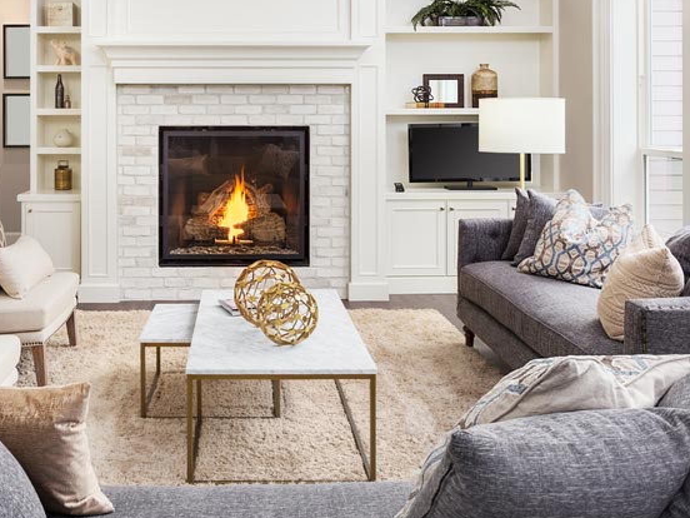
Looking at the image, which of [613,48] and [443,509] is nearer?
[443,509]

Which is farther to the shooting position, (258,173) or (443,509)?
(258,173)

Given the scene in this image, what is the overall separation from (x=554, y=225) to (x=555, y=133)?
0.66m

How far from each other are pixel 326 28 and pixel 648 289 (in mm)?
3834

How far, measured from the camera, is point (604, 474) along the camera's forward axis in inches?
53.4

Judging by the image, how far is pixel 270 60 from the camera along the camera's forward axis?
21.4 feet

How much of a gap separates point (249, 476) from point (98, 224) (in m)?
3.77

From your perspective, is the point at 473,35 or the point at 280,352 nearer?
the point at 280,352

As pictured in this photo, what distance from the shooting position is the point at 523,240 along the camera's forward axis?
5083mm

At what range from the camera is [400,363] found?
4783 mm

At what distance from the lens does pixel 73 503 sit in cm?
171

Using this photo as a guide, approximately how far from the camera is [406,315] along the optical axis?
606cm

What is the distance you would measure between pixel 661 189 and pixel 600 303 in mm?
2892

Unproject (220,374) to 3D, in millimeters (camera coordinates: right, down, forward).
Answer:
(-392, 365, 3053)

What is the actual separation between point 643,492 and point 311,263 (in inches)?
214

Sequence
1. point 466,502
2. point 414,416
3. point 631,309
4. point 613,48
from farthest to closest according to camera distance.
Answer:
point 613,48
point 414,416
point 631,309
point 466,502

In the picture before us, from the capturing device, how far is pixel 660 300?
315 centimetres

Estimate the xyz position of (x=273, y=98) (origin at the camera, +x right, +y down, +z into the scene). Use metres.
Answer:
(-0.49, -1.09, 6.63)

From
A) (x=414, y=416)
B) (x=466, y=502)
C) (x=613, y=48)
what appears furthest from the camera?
(x=613, y=48)

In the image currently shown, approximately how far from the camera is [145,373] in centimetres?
417

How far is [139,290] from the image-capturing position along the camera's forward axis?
6.59 meters

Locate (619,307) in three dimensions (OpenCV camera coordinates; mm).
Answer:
(943, 166, 3503)

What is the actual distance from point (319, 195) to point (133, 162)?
1.30 metres
